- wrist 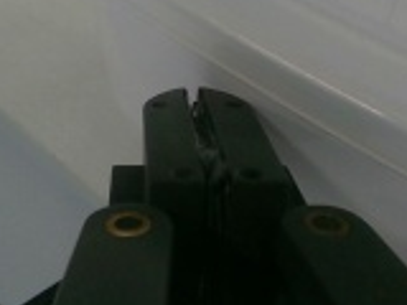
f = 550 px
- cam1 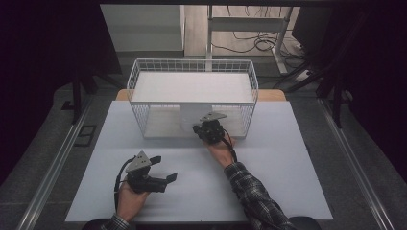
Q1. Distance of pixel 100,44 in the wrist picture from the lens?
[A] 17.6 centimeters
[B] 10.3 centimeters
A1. A

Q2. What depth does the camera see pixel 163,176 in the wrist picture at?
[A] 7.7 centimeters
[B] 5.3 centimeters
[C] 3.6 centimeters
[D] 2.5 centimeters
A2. A

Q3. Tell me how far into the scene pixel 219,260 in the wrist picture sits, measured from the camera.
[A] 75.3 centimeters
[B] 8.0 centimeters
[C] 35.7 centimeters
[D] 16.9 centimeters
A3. B

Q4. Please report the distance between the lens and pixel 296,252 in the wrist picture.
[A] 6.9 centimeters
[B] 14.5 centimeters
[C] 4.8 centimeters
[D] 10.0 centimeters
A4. A

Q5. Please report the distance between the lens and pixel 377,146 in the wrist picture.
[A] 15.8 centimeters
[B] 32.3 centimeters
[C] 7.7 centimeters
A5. C

